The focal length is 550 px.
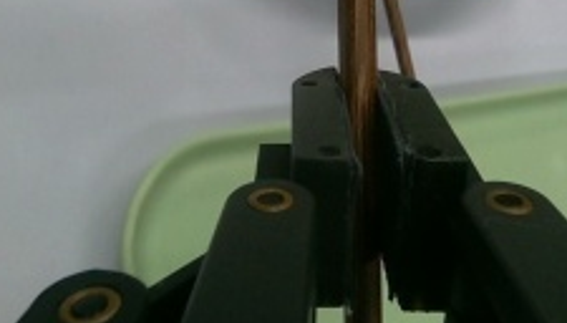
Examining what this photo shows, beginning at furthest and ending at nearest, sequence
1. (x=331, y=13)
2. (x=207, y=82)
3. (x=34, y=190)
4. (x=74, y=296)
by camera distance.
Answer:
(x=331, y=13) → (x=207, y=82) → (x=34, y=190) → (x=74, y=296)

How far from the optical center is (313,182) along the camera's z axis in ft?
0.25

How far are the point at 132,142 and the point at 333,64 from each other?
0.08 meters

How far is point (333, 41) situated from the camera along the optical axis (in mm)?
213

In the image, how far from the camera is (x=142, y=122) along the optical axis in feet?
0.58

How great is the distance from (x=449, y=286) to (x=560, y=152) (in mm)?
193

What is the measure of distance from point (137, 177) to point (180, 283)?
0.354ft

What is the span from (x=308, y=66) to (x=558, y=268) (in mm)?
154

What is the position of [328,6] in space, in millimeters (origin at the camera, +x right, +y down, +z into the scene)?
(18, -63, 216)

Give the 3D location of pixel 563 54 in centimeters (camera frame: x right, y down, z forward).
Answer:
(14.0, -5.3, 26.4)

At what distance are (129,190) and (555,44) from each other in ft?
0.71

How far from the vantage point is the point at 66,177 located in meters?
0.17

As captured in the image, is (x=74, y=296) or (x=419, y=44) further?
(x=419, y=44)

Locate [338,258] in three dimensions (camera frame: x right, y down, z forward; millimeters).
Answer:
(8, 13, 78)

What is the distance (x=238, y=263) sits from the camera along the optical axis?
6.1 centimetres

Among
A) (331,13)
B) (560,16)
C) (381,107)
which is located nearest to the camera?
(381,107)

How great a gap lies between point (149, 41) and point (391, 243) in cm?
12.9

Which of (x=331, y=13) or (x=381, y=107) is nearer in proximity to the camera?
(x=381, y=107)

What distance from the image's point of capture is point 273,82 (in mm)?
199

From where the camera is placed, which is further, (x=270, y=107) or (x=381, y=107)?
(x=270, y=107)

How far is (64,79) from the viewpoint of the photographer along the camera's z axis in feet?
0.56

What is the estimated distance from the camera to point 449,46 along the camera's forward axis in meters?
0.24

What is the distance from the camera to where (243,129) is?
0.18 meters
